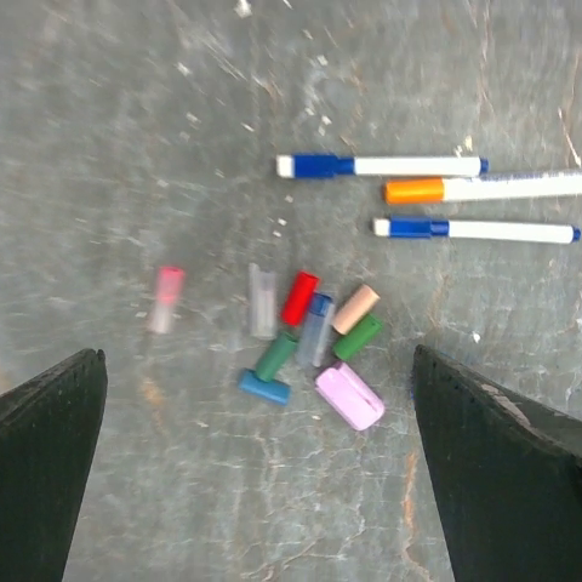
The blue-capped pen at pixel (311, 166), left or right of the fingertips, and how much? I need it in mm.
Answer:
29 right
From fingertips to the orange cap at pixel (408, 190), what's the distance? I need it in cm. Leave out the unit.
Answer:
17.3
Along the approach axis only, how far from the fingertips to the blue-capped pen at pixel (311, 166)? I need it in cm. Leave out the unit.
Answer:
15.4
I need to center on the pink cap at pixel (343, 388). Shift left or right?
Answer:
right
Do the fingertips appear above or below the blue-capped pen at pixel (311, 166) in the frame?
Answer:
below
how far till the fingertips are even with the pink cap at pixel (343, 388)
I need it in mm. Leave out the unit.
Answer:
68
